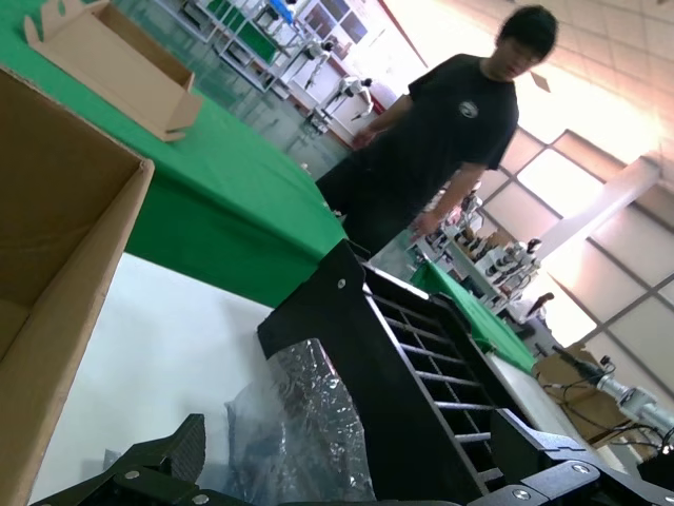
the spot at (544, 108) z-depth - 8.17 m
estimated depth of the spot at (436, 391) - 0.51 m
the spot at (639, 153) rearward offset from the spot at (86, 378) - 6.24 m
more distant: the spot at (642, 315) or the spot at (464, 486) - the spot at (642, 315)
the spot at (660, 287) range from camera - 6.32 m
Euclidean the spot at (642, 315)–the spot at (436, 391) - 7.50 m
